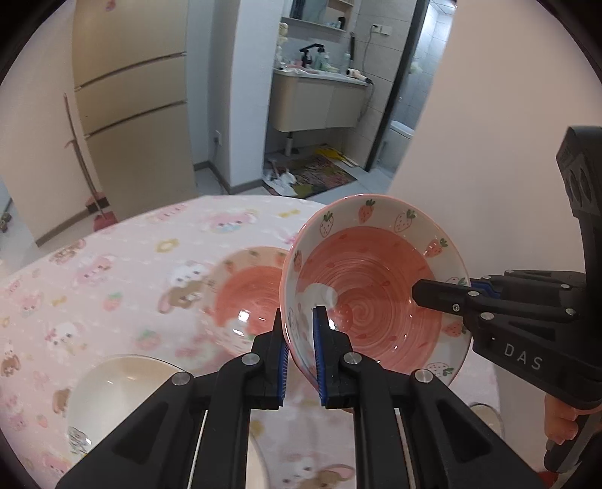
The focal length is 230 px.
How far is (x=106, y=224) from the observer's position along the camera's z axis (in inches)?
41.80

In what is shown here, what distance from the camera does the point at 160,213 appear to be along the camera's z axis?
33.2 centimetres

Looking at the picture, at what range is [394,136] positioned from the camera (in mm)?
1922

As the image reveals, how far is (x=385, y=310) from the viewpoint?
153 millimetres

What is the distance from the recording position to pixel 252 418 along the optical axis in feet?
0.60

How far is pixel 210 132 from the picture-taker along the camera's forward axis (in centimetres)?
139.8

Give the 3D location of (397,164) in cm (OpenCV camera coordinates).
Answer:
(99.9, -92.8, 211.8)

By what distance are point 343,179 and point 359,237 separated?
1781 mm

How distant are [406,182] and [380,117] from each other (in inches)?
59.41

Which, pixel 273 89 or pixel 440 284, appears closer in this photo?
pixel 440 284

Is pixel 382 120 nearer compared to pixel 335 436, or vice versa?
pixel 335 436

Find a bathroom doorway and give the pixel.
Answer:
(414, 94)

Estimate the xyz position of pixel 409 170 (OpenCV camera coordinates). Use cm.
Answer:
(23.6, -18.0, 44.0)

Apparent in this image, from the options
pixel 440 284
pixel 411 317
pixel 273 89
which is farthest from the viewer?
pixel 273 89

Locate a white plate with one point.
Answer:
[113, 395]

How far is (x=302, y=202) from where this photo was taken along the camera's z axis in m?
0.40

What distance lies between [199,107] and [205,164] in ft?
1.63

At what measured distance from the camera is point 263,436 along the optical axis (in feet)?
0.56

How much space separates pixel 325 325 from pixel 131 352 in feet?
0.78
